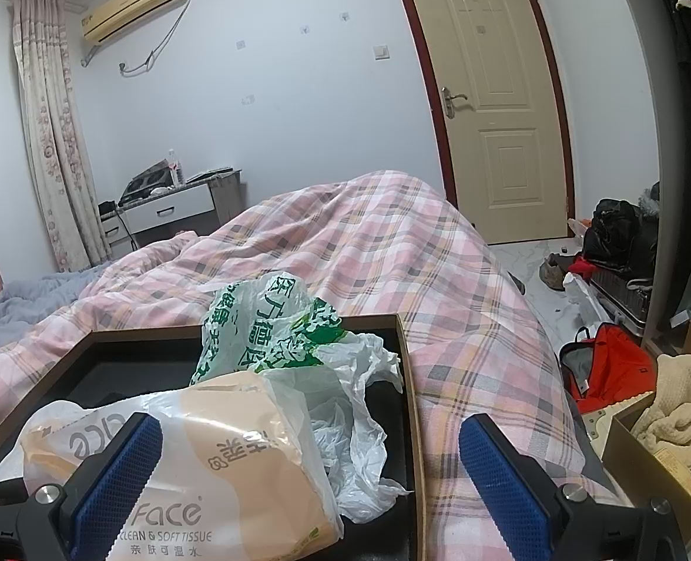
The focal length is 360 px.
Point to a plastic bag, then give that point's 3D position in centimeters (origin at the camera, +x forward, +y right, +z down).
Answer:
[310,356], at (19.7, -1.9, 4.2)

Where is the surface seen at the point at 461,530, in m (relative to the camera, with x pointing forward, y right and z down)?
(0.147, 0.064, 0.125)

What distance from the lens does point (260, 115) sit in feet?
6.743

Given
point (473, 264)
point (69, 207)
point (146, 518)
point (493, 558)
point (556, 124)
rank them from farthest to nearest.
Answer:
point (556, 124) > point (69, 207) > point (473, 264) > point (493, 558) > point (146, 518)

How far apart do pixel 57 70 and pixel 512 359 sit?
103.27 inches

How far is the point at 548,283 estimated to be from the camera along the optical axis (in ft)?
5.261

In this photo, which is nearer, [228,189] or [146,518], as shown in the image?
[146,518]

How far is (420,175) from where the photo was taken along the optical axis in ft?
7.062

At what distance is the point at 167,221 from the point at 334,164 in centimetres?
104.4

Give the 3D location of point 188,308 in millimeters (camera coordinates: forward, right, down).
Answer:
(389, -179, 30)

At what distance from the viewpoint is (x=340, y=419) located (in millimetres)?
194

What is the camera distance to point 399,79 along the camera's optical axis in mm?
1938

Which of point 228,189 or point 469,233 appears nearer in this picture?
point 469,233

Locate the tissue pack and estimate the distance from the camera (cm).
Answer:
[216,479], 11.2 cm

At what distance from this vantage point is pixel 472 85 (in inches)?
74.98

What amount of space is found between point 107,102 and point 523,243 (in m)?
3.069

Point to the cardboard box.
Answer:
(410, 479)

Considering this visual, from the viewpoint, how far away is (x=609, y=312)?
104.5 centimetres

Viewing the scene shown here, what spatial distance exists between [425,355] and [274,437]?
0.644ft

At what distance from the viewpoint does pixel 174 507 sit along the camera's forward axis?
0.106 meters
